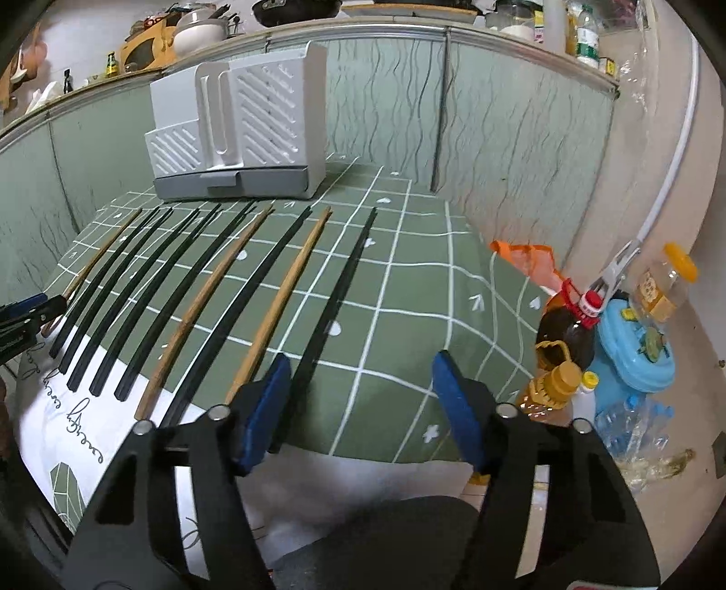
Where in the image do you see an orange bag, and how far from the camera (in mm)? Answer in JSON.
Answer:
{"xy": [527, 259], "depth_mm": 577}

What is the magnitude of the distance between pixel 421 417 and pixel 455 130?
23.97 inches

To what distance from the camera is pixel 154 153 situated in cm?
26.5

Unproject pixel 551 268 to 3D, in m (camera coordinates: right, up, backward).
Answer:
(0.457, 0.051, -0.550)

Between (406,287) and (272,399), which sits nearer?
(272,399)

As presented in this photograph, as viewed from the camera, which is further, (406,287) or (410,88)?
(410,88)

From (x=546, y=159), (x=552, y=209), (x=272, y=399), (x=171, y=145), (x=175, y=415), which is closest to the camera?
(x=272, y=399)

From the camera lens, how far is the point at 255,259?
21.4 cm

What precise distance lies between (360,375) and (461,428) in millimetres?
70

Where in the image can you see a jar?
(665, 282)

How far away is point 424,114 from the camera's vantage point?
0.540 m

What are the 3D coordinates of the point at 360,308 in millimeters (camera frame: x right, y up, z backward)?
(0, -11, -179)

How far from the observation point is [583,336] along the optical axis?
15.21 inches

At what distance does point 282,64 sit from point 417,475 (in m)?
0.353

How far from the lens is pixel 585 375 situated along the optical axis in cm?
35.9

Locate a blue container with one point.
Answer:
(635, 350)

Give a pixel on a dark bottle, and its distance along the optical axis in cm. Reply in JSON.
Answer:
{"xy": [567, 327], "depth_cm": 40.6}

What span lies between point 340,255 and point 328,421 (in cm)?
13.4

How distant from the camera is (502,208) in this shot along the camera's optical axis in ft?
2.030

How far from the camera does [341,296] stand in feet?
0.613

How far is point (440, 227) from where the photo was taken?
0.838 ft
